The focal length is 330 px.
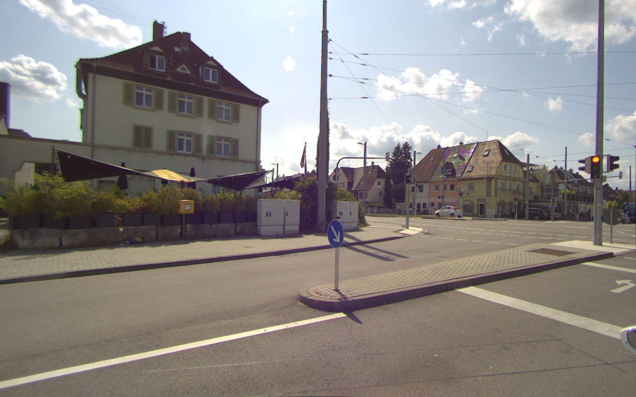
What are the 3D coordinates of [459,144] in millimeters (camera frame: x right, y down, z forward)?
(26112, -10239, 61389)

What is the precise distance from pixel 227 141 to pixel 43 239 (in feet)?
65.4

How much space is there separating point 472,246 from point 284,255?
6154 millimetres

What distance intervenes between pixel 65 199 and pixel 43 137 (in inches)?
641

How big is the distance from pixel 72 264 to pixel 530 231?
18.4m

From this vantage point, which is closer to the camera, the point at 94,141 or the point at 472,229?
the point at 472,229

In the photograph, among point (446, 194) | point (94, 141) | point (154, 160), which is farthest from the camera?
point (446, 194)

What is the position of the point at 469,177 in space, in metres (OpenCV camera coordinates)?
(24.93, -3.71, 54.40)

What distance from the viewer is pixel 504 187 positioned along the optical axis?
53493mm

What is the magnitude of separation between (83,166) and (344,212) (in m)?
11.7

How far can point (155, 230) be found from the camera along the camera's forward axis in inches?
454

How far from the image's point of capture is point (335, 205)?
17001 millimetres

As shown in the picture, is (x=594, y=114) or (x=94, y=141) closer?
(x=594, y=114)

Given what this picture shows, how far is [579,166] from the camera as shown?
12.3 m

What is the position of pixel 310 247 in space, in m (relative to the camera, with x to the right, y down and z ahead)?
(-0.34, 1.50, 10.90)

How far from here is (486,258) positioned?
25.2 ft

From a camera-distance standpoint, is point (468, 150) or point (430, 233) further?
point (468, 150)

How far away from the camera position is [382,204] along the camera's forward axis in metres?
68.0

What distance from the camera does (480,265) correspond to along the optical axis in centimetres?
682

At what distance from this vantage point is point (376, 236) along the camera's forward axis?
44.5 ft

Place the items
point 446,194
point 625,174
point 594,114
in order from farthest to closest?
point 625,174 → point 446,194 → point 594,114

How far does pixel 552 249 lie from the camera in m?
9.06

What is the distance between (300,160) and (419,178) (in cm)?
4281
